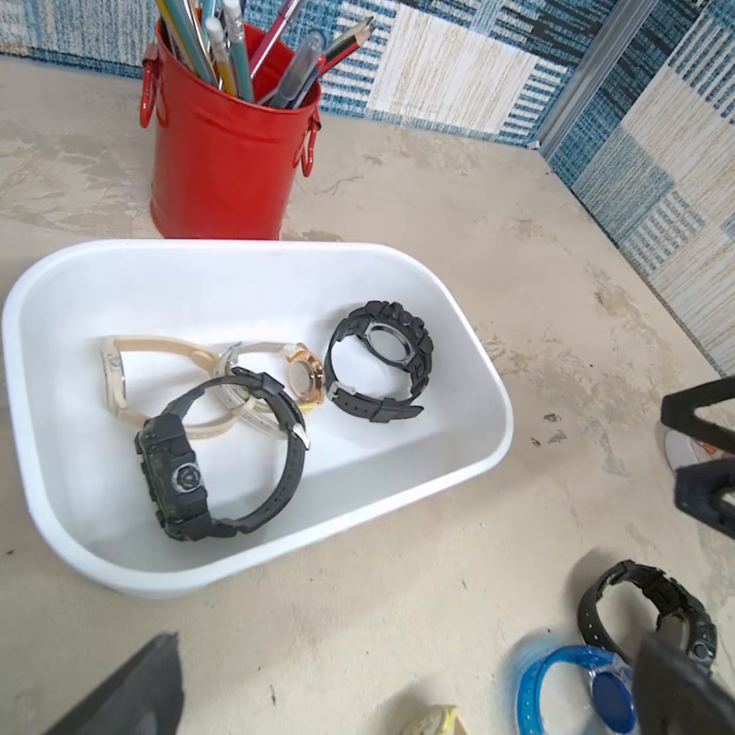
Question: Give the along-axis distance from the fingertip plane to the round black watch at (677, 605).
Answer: 15.0 centimetres

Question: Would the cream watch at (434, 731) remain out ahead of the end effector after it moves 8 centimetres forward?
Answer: no

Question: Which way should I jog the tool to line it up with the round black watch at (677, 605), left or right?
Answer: right

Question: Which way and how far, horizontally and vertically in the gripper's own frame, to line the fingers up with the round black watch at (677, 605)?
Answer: right 17.7 centimetres, then down 16.8 centimetres

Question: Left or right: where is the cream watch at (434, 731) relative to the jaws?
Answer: right

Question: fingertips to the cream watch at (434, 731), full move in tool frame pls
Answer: right 1.1 centimetres, then down 13.4 centimetres, then forward 5.8 centimetres

